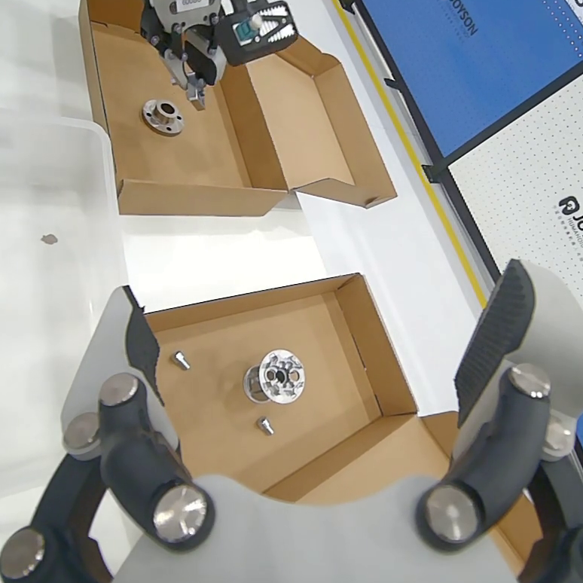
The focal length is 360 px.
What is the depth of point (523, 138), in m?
1.874
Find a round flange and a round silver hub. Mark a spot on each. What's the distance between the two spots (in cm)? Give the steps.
Round flange: pixel (163, 116), depth ~ 47.3 cm
Round silver hub: pixel (275, 376), depth ~ 38.6 cm
Gap across the image ~ 35.4 cm
Depth gap = 47.3 - 38.6 = 8.7 cm
Distance = sqrt(gap across the image**2 + depth gap**2) = sqrt(35.4**2 + 8.7**2) = 36.5 cm
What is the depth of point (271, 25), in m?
0.303
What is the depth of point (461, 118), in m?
2.071
